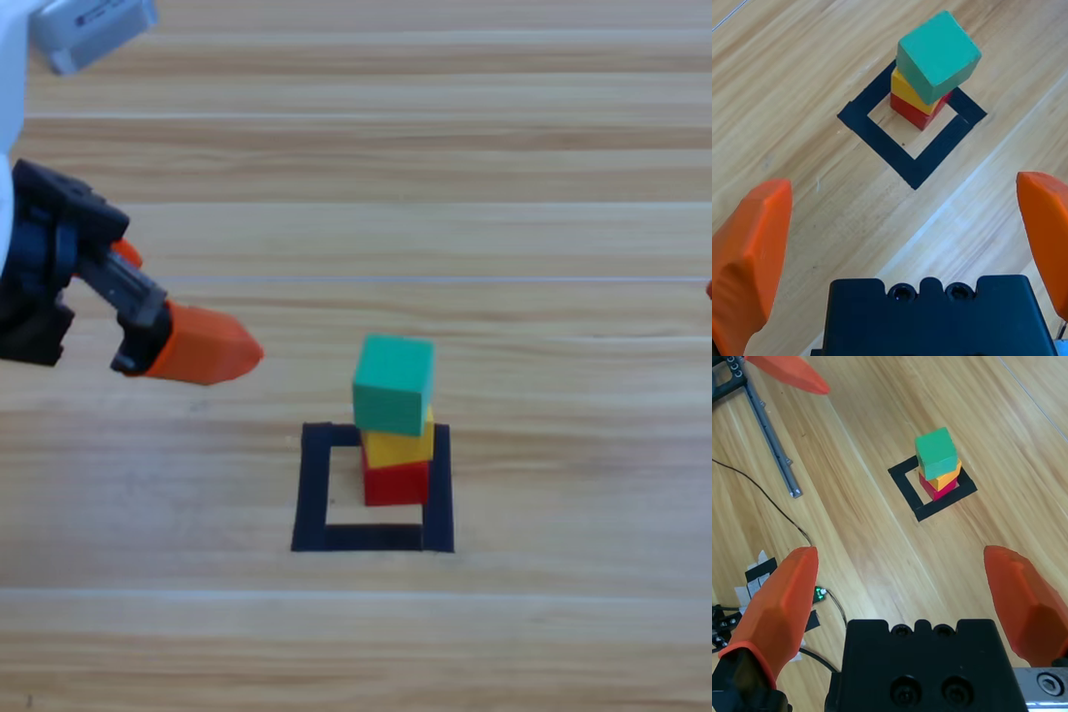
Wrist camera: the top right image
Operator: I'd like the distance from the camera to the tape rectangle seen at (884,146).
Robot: 36.0 centimetres
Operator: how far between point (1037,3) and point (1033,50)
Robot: 5.2 centimetres
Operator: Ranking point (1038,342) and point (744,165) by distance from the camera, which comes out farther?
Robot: point (744,165)
